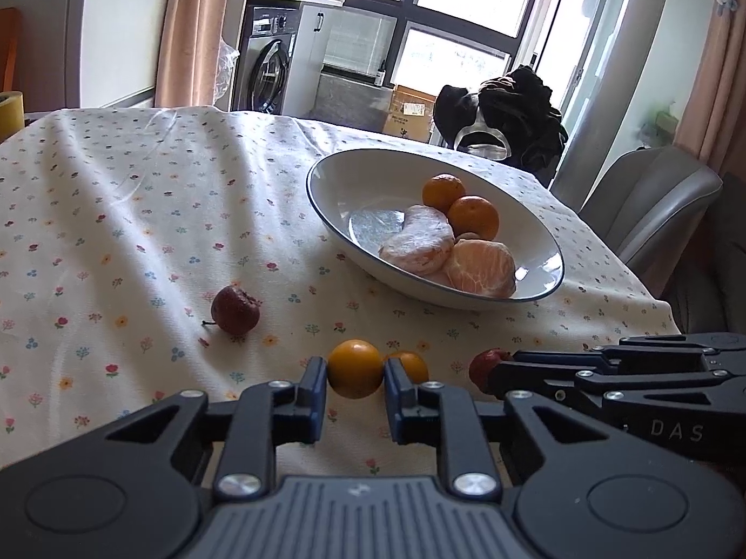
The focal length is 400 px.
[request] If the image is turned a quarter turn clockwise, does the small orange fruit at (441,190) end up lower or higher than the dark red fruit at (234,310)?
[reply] lower
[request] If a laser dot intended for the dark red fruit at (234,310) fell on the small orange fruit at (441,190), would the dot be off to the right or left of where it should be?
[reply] right
